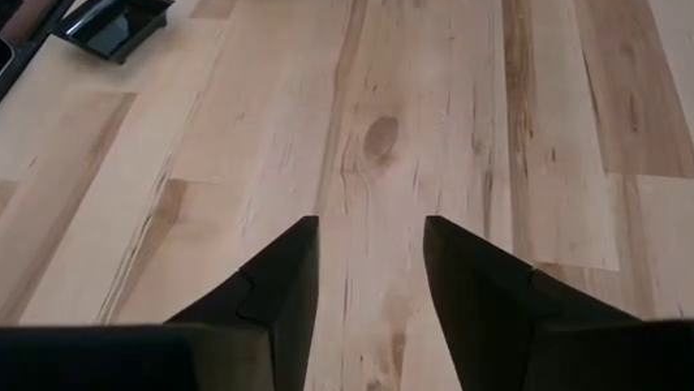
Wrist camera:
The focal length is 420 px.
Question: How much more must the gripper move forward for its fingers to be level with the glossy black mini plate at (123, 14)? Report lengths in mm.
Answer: 222 mm or so.

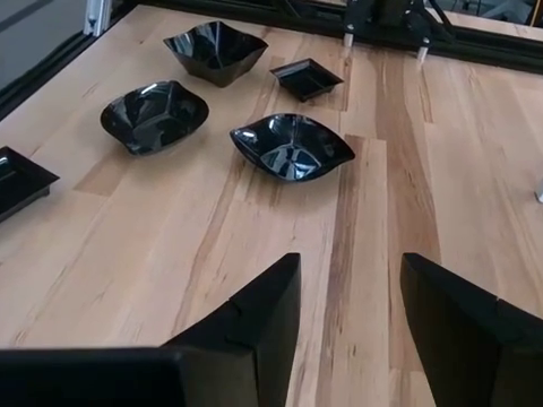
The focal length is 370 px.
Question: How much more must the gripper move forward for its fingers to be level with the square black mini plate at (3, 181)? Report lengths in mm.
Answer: 170 mm or so.

